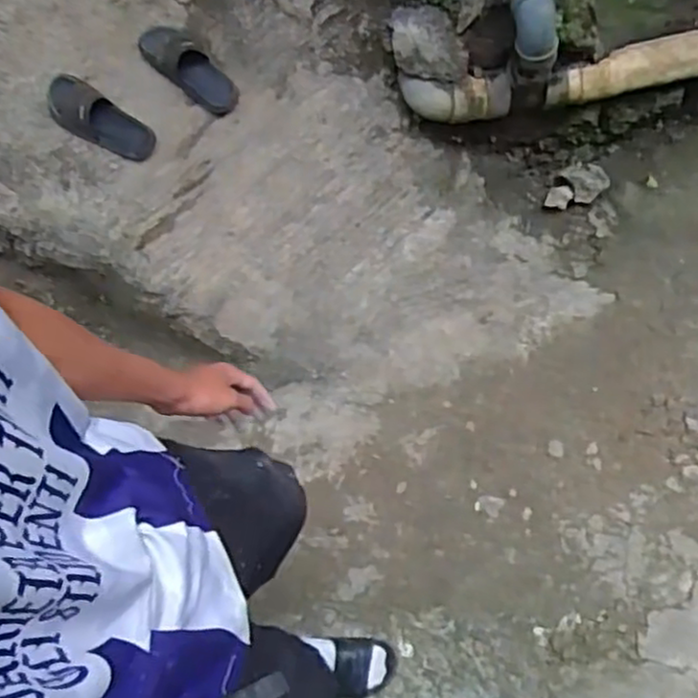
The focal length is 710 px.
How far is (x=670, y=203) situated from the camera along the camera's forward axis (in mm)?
1861

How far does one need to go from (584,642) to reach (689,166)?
49.54 inches

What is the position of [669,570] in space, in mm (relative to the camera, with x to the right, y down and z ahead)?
(686, 475, 1527)

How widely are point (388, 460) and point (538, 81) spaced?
924 mm

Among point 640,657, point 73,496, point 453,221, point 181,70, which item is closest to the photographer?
point 73,496

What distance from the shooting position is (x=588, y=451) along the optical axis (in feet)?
5.342

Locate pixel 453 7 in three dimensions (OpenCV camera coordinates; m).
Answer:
(0.245, -0.797, 1.663)

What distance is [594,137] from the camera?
184.0cm

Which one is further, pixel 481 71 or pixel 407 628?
pixel 481 71

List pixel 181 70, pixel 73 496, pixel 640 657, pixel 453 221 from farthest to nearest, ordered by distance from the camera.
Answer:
pixel 453 221
pixel 181 70
pixel 640 657
pixel 73 496

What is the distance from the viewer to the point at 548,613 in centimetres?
150.1

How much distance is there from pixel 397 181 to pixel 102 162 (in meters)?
0.685

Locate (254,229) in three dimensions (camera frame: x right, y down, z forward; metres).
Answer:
(-0.222, -0.280, 1.674)

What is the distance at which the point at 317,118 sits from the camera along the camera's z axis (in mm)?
1697

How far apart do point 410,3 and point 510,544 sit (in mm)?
1259

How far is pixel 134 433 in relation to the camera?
69.9 cm

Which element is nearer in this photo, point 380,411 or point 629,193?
point 380,411

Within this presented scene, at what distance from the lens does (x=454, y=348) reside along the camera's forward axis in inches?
67.41

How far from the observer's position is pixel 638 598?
59.26 inches

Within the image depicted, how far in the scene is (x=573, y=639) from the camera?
1.473 meters

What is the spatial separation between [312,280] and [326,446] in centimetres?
39.5

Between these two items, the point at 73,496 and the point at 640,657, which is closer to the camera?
the point at 73,496

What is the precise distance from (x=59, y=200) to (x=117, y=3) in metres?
0.469
